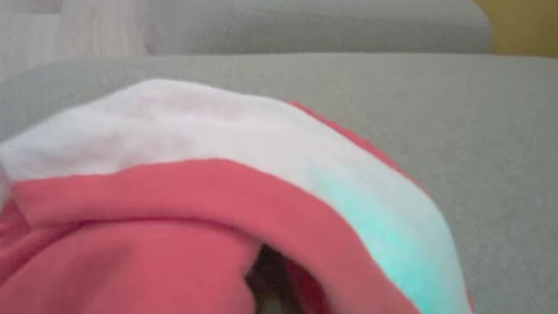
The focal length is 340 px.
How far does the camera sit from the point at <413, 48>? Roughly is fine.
Along the camera's viewing axis, the point at <413, 48> is 59 centimetres out.
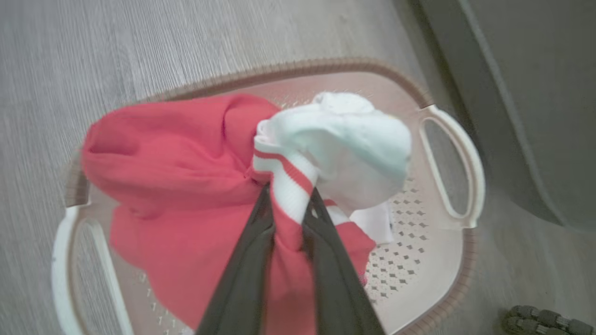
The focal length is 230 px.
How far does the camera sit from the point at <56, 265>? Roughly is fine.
Along the camera's viewing axis, the point at <56, 265> is 12 centimetres out.
